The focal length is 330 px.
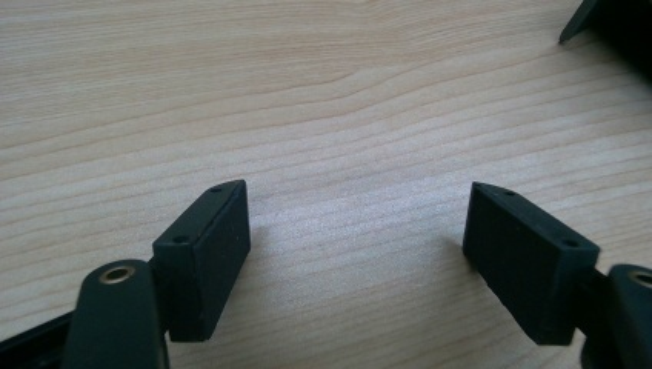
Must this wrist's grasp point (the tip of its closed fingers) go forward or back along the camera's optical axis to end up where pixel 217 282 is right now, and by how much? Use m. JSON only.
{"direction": "back", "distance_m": 0.041}

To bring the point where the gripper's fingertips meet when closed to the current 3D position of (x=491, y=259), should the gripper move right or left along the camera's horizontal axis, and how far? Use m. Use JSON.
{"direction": "right", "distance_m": 0.031}

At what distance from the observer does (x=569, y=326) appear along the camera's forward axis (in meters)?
0.065

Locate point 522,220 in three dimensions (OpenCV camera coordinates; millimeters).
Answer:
(42, 8, 71)

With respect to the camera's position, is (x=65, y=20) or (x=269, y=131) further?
(x=65, y=20)

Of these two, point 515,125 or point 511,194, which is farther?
point 515,125

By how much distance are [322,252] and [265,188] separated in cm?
3.2

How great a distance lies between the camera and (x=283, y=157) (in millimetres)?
127

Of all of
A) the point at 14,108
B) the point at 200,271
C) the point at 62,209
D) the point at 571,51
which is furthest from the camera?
the point at 571,51

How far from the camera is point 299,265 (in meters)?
0.108

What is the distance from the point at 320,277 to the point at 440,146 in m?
0.069

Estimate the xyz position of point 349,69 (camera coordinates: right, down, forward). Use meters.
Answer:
(0.011, -0.051, 0.149)

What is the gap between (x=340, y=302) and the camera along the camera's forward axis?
102 millimetres

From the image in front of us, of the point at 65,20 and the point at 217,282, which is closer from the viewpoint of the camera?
the point at 217,282

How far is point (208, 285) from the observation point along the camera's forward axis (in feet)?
0.223

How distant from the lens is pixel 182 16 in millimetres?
165

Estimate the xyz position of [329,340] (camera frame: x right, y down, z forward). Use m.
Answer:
(0.001, 0.045, 0.097)

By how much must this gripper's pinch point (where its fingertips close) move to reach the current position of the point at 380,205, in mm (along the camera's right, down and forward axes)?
(10, 0, 5)

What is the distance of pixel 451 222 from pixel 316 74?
3.31 inches

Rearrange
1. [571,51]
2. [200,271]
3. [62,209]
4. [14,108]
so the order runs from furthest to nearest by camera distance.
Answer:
[571,51], [14,108], [62,209], [200,271]

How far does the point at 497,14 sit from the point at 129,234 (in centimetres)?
19.3

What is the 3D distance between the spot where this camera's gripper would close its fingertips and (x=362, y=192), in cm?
0.9

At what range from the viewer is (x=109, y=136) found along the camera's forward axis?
0.130m

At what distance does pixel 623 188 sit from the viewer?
0.123m

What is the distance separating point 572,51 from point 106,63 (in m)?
0.215

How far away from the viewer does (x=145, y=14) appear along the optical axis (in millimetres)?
165

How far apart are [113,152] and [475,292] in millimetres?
138
